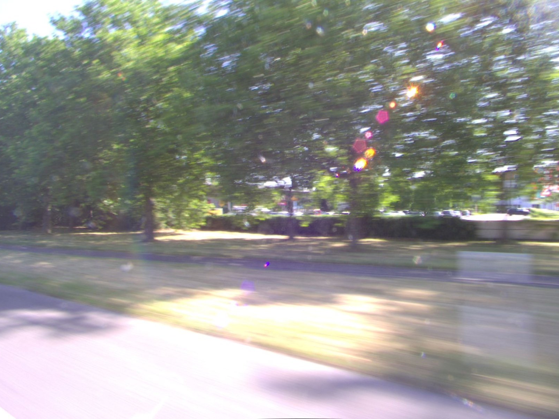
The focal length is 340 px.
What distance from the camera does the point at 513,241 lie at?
18108 millimetres

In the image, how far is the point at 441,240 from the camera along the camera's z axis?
22.0m

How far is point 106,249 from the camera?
17819 millimetres

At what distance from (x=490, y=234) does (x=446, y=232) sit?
2541mm

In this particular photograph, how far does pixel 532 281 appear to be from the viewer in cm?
803

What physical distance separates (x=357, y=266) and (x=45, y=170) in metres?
19.2

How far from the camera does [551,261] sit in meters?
11.6

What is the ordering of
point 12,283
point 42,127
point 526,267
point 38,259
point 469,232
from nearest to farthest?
point 12,283, point 526,267, point 38,259, point 469,232, point 42,127

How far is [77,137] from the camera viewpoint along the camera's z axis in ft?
64.8

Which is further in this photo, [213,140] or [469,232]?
[469,232]

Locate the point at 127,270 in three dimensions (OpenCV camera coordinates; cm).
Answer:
(-432, 167, 1003)

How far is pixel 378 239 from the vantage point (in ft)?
81.4

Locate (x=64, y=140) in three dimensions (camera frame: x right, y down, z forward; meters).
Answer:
(-12.89, -4.00, 21.50)

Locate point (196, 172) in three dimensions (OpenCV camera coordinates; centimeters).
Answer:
(-523, -227, 2226)

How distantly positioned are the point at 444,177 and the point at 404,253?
403 centimetres

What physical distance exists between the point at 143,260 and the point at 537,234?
21472mm

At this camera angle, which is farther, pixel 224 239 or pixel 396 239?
pixel 224 239

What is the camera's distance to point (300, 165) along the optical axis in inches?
461

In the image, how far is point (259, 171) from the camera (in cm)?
1319

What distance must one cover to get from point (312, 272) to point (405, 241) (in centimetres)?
1472

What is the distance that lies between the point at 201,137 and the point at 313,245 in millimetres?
10696

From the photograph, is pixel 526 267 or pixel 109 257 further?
pixel 109 257

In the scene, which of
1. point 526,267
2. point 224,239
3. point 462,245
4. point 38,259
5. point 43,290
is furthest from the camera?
point 224,239
